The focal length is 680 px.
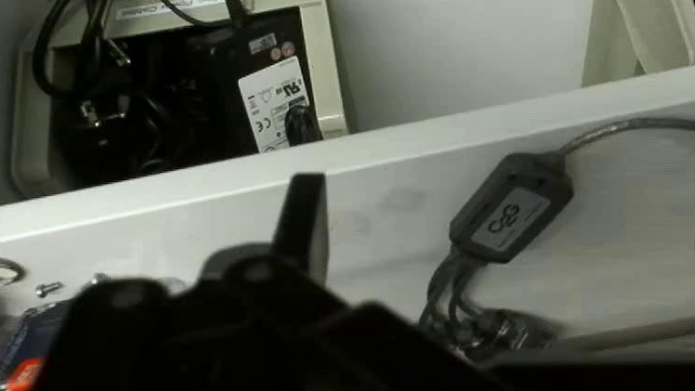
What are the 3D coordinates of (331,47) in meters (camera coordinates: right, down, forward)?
(-0.011, -0.106, 0.488)

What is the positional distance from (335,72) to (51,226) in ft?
0.797

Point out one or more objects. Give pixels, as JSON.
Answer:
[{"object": "dark grey cable", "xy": [512, 209]}]

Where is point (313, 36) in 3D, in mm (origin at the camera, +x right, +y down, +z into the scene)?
(-24, -115, 493)

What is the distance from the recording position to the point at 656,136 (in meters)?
0.277

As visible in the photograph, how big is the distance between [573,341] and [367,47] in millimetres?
336

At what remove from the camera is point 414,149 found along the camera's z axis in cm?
27.3

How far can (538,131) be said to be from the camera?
266 mm

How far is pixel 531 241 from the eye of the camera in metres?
0.310

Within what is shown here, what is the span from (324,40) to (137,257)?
24.4cm

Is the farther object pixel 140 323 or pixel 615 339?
pixel 615 339

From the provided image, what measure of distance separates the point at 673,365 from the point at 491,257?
0.224 m

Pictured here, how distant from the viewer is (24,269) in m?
0.303

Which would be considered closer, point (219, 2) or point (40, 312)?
point (40, 312)

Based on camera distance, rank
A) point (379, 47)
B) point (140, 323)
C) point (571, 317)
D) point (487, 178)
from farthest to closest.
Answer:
1. point (379, 47)
2. point (571, 317)
3. point (487, 178)
4. point (140, 323)

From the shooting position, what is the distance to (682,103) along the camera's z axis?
0.853 ft

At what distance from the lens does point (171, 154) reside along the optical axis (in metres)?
0.502

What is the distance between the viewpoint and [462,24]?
0.617 m
